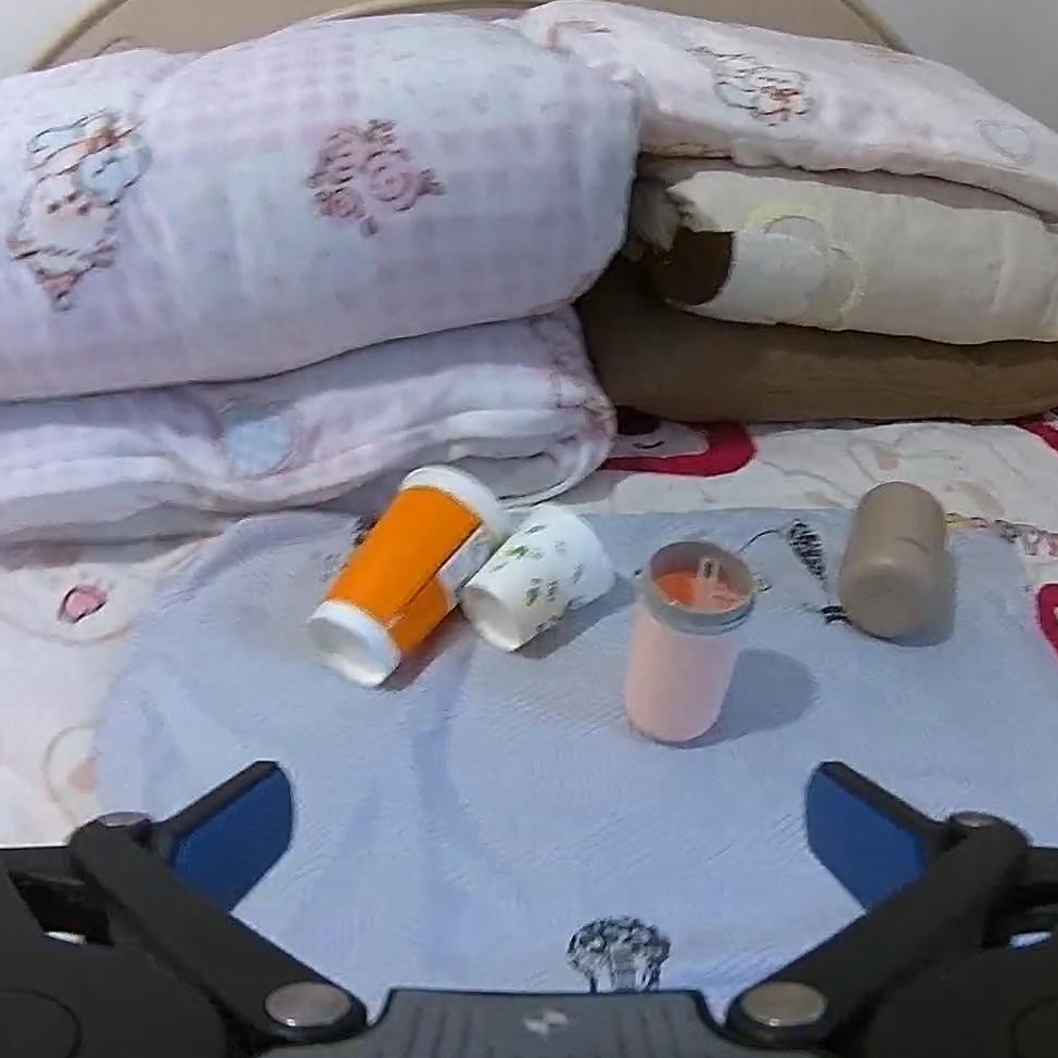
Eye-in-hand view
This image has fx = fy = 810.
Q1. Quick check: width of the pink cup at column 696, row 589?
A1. 5.7 centimeters

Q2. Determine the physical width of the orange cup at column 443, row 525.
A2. 7.0 centimeters

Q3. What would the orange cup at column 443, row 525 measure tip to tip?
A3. 15.5 centimeters

